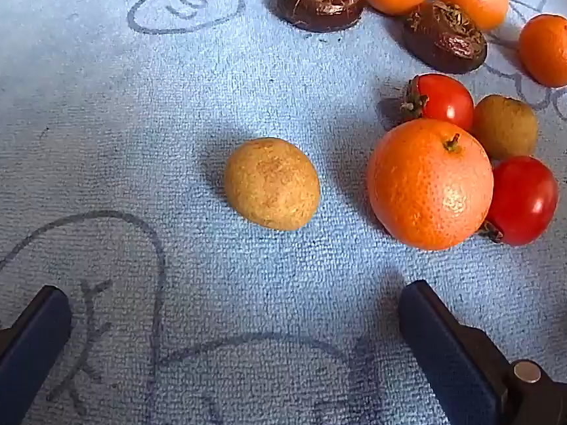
**Let me know the depth of the small tan fruit at pixel (272, 185). (in meters)**
about 0.106 metres

**Teleop here, how wide is the small tan fruit at pixel (272, 185) so I can set the jaws, in meters?**
about 0.028 metres

**which of the blue cloth and the big orange at pixel (428, 176) does the camera see from farther away**
the blue cloth

